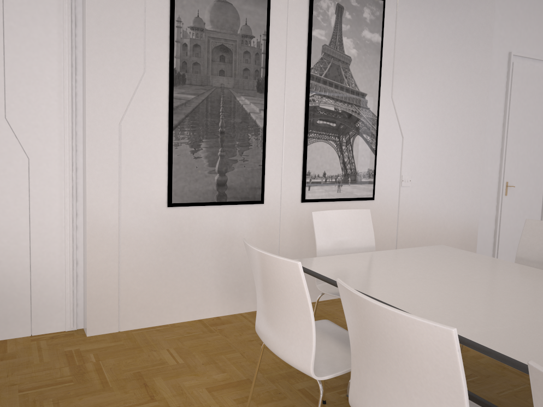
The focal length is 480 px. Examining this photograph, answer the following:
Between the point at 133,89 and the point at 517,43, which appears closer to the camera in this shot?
the point at 133,89

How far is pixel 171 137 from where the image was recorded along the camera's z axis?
3435 mm

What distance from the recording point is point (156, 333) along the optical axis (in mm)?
3430

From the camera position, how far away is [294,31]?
382 centimetres

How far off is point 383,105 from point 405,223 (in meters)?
1.15

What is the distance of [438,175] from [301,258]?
172 centimetres

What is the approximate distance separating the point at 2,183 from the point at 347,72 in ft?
9.05

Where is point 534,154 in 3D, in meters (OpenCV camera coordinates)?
(3.11, -0.58, 5.73)

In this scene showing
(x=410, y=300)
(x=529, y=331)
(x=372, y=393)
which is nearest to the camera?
(x=372, y=393)

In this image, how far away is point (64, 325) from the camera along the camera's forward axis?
134 inches

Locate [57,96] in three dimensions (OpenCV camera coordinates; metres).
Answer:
(-1.42, -0.71, 3.20)

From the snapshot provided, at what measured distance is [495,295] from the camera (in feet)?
7.08

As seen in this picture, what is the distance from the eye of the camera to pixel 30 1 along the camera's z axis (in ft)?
10.0

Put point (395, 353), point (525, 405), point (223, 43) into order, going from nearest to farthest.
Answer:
point (395, 353)
point (525, 405)
point (223, 43)

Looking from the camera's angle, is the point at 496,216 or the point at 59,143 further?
the point at 496,216

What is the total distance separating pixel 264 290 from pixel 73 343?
1.78 m

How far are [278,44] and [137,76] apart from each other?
115 centimetres

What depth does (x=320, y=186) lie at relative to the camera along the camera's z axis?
4101 millimetres

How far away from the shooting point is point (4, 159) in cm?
310

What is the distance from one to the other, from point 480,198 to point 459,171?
26.6 inches

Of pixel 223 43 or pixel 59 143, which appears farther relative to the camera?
pixel 223 43

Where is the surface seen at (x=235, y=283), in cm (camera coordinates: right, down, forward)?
(-29, 63, 384)

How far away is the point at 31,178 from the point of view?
3.19m
